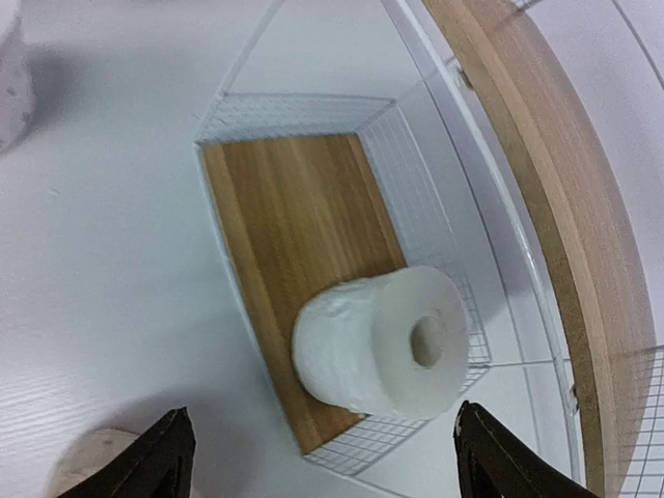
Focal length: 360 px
1. Give the straight-line distance between the white roll at [381, 341] and the tool tip. (in centimetres) Number only.
13.4
